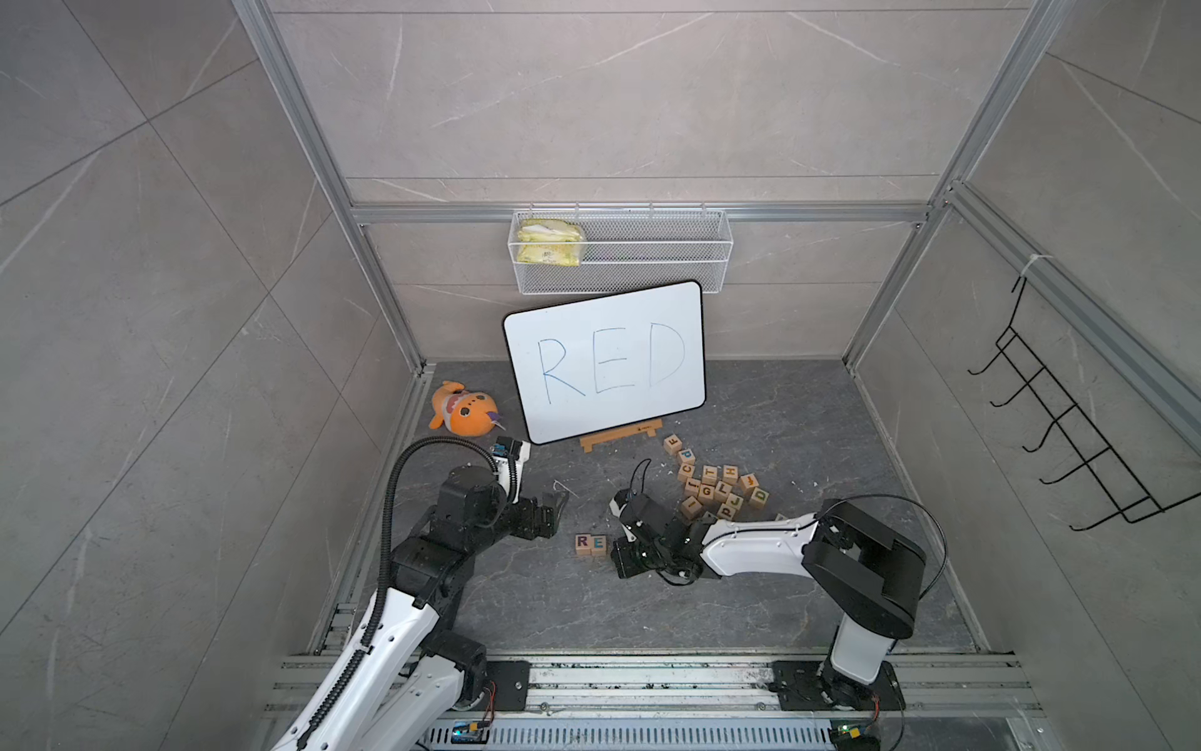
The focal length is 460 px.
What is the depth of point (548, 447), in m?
1.06
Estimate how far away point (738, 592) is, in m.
0.85
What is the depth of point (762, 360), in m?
1.24
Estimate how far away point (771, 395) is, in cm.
116.2
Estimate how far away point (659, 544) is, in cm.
69.5
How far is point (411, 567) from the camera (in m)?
0.51
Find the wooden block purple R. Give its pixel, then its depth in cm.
(585, 543), 88.4 cm
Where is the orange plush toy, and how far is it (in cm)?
(468, 413), 101.3 cm
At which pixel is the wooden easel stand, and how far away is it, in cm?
(651, 428), 104.0 cm
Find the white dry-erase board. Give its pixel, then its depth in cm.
(590, 365), 95.3 cm
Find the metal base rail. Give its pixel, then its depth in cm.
(522, 694), 74.5 cm
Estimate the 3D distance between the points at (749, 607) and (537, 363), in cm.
61.4
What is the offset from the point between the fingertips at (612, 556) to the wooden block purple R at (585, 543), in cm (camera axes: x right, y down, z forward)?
-5.1, -2.7, -0.3
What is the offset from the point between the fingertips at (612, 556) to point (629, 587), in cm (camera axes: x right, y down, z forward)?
3.3, 4.7, -3.0
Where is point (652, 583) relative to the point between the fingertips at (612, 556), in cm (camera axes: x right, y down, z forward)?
7.6, 4.2, -2.5
